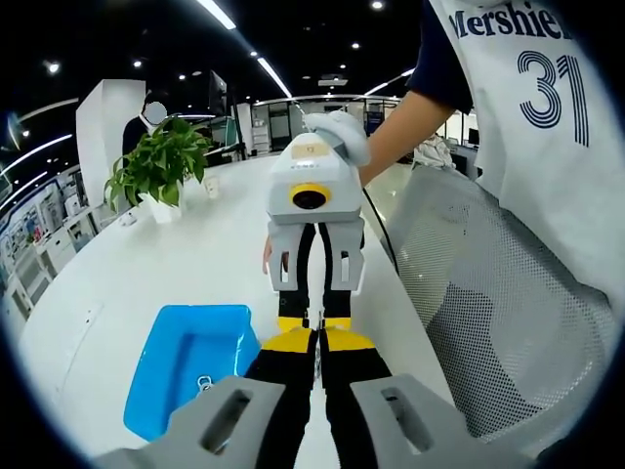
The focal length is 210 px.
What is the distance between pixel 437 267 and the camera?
0.894ft

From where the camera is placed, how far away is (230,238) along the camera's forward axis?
0.438 m

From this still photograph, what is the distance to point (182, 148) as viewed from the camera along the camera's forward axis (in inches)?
18.75

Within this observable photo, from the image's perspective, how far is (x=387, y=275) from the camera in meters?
0.301

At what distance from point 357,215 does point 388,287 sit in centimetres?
15.7

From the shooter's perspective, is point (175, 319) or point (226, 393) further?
point (175, 319)

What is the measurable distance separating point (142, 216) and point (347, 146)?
0.969 m

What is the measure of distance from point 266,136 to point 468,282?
6.224 m

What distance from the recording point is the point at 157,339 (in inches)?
6.24

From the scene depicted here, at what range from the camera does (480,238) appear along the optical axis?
0.702ft

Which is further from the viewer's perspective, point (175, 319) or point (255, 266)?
point (255, 266)

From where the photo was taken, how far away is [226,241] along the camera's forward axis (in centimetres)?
42.7

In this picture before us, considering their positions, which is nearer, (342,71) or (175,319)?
(175,319)

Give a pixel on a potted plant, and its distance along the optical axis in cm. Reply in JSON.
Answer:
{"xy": [161, 161], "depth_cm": 40.7}

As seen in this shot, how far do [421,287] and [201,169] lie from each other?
0.684 m

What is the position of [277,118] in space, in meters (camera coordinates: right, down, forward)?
(-1.106, -3.449, 5.276)

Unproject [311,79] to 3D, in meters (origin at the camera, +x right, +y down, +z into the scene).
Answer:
(-0.121, -4.144, 4.305)

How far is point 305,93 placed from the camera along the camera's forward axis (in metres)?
5.056
